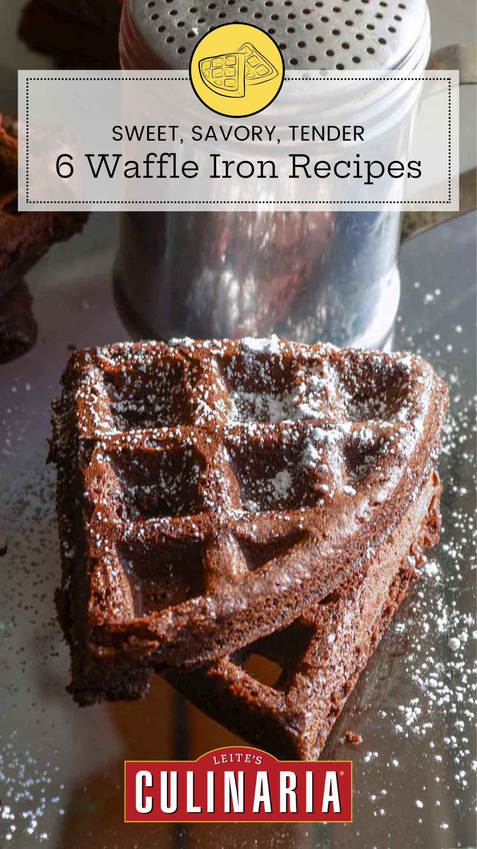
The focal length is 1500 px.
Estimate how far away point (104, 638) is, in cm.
35.3
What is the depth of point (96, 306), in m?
0.495
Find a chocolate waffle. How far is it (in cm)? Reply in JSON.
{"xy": [223, 493], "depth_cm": 37.3}
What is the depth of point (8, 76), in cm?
54.3
